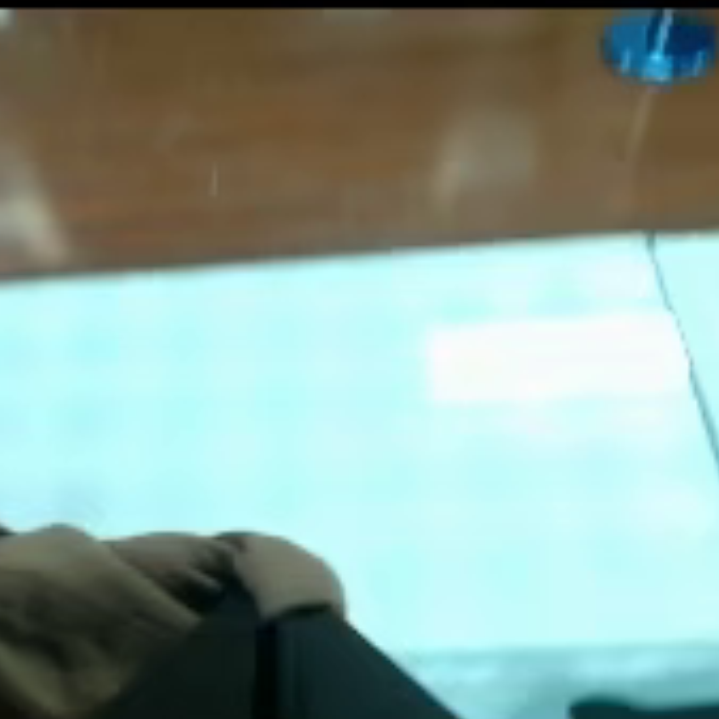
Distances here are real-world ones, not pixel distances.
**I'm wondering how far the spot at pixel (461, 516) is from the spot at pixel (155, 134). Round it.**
51 cm

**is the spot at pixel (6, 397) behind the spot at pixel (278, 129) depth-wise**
no

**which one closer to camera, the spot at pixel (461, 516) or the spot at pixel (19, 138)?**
Looks like the spot at pixel (461, 516).

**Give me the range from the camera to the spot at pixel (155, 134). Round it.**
98 cm.

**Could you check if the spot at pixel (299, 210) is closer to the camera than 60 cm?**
no

